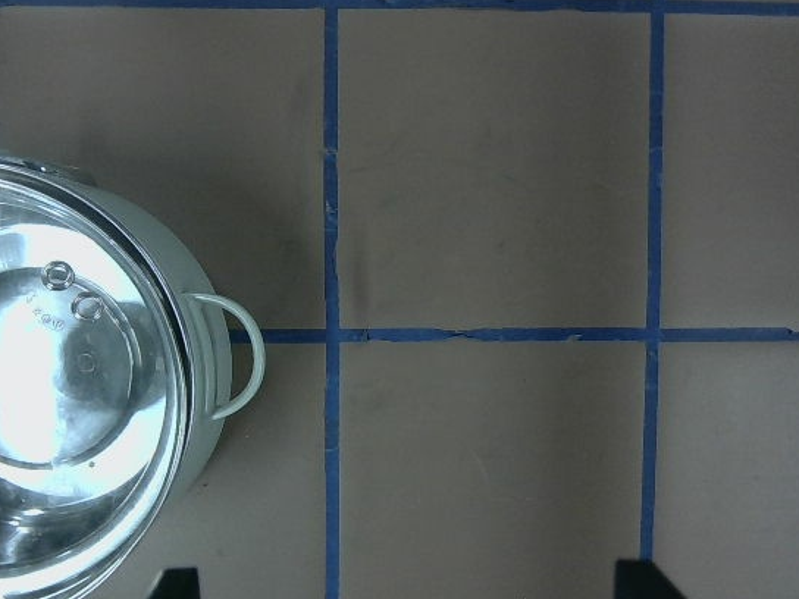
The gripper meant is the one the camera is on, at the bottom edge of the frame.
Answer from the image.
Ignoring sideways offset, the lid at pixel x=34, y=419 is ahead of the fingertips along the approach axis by 28.6 cm.
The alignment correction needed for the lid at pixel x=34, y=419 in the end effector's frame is 22.2 cm to the left and 3.2 cm down.
